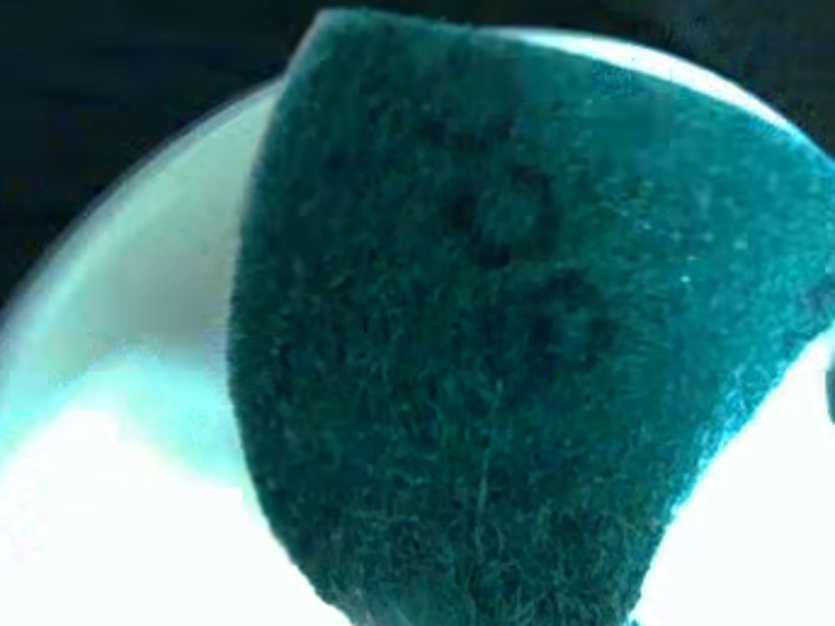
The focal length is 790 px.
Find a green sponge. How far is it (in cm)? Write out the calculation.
Pixel: (554, 255)
Opposite edges: (314, 586), (665, 82)
Span in pixels = sqrt((665 - 314)^2 + (586 - 82)^2) = 614 px
True span ≈ 6.3 cm
Distance = focal length * true span / span in pixels = 790 * 6.3 / 614 = 8.1 cm
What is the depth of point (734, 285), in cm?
7.8
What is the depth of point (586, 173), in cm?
7.8
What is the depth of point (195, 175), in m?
0.122
